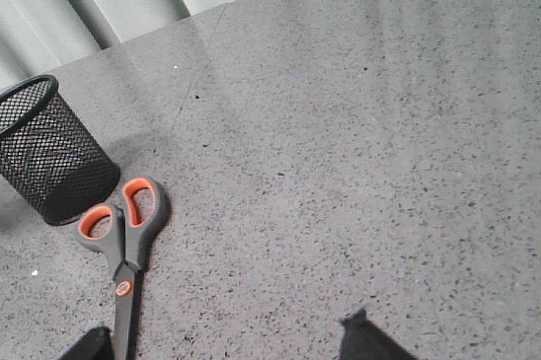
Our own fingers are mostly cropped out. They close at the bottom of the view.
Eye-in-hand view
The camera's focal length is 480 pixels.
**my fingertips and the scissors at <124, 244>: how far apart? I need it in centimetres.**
25 centimetres.

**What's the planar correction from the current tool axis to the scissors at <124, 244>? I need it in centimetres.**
Left by 7 centimetres and down by 7 centimetres.

